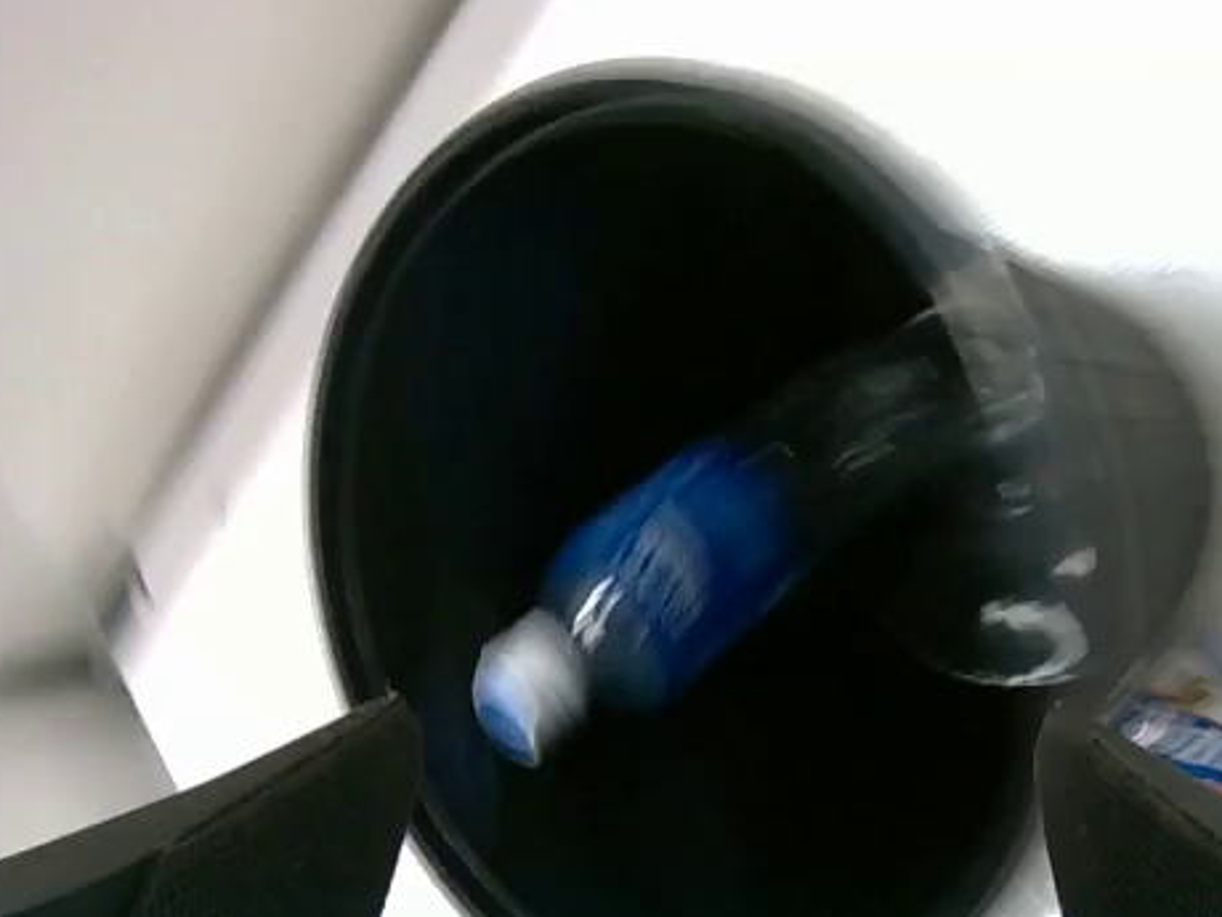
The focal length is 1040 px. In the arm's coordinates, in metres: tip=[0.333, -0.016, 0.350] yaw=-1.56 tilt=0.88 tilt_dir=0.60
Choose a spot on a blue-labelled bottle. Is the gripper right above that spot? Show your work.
Blue-labelled bottle: pixel (678, 580)
Spot straight below the gripper: (1220, 517)
Error right in the picture ~ -0.112 m
Error up in the picture ~ -0.009 m
Picture right, in the arm's axes = (cos(yaw), sin(yaw)) = (cos(-1.56), sin(-1.56)) = (0.011, -1.000)
Picture up, in the arm's axes = (-sin(yaw), cos(yaw)) = (1.000, 0.011)
Move = error right * picture right + error up * picture up = -0.112 * (0.011, -1.000) + (-0.009) * (1.000, 0.011) = (-0.010, 0.112) m
Goal = tip + move = (0.333, -0.016) + (-0.010, 0.112) = (0.323, 0.096) m
Distance to move = sqrt((-0.010)**2 + 0.112**2) = 0.112 m
Lined up (within 0.02 m)? 0.112 >= 0.02, so no
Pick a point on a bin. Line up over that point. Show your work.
Bin: pixel (450, 325)
Spot straight below the gripper: (1220, 517)
Error right in the picture ~ -0.178 m
Error up in the picture ~ 0.067 m
Picture right, in the arm's axes = (cos(yaw), sin(yaw)) = (cos(-1.56), sin(-1.56)) = (0.011, -1.000)
Picture up, in the arm's axes = (-sin(yaw), cos(yaw)) = (1.000, 0.011)
Move = error right * picture right + error up * picture up = -0.178 * (0.011, -1.000) + 0.067 * (1.000, 0.011) = (0.065, 0.179) m
Goal = tip + move = (0.333, -0.016) + (0.065, 0.179) = (0.398, 0.163) m
Distance to move = sqrt(0.065**2 + 0.179**2) = 0.190 m
Lined up before the move (within 0.02 m)? 0.190 >= 0.02, so no
